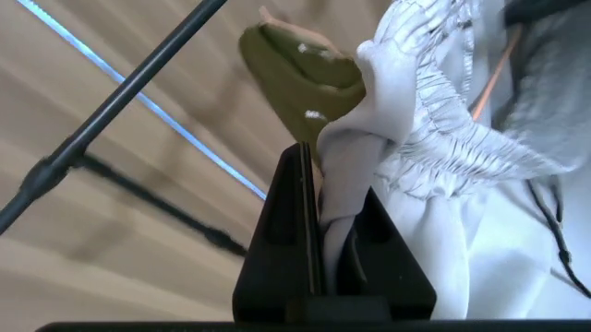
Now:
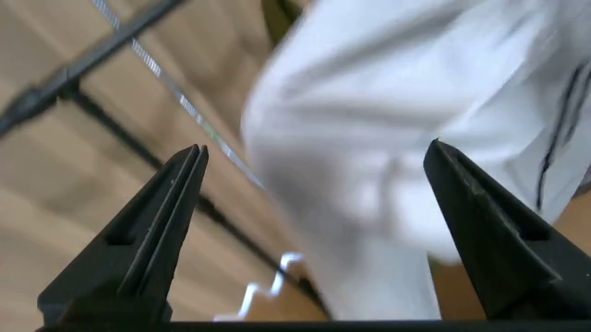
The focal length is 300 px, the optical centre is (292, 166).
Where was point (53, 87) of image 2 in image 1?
[62, 157]
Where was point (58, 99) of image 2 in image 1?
[70, 167]
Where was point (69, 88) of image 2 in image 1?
[78, 156]
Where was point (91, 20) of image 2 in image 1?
[90, 76]
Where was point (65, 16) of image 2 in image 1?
[65, 77]
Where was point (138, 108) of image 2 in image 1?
[146, 150]
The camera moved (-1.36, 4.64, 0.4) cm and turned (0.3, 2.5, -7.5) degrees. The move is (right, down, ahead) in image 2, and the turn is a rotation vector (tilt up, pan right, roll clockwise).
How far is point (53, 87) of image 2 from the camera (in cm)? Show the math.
Match in image 1: (62, 157)
Lens distortion: small
Without the rotation = (62, 157) rotated by (-0.3, -2.5, 7.5) degrees = (44, 126)
Shift in y = 126 − 87 = 39 px
Pixels from centre = 126 − 166 = -40 px
Depth = (focal length × move down − pixels from centre × move ahead) / shift = (300 × 4.64 − (-40) × 0.4) / 39 = (1392 − (-16)) / 39 = 1408 / 39 = 36.1 cm
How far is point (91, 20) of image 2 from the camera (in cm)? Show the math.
Match in image 1: (90, 76)
Lens distortion: small
Without the rotation = (90, 76) rotated by (-0.3, -2.5, 7.5) degrees = (85, 48)
Shift in y = 48 − 20 = 28 px
Pixels from centre = 48 − 166 = -118 px
Depth = (focal length × move down − pixels from centre × move ahead) / shift = (300 × 4.64 − (-118) × 0.4) / 28 = (1392 − (-47.2)) / 28 = 1439.2 / 28 = 51.4 cm
